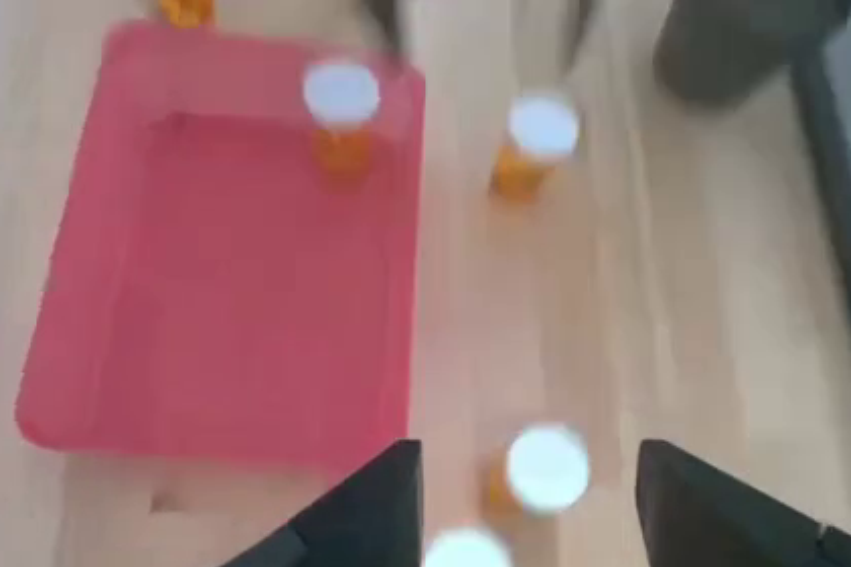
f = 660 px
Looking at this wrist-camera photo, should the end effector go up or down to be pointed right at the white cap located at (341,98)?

up

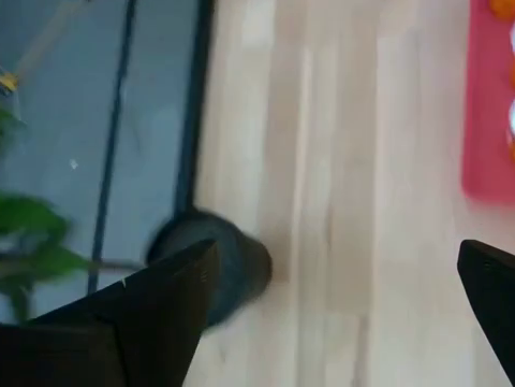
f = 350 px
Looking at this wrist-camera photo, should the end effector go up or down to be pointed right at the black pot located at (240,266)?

down

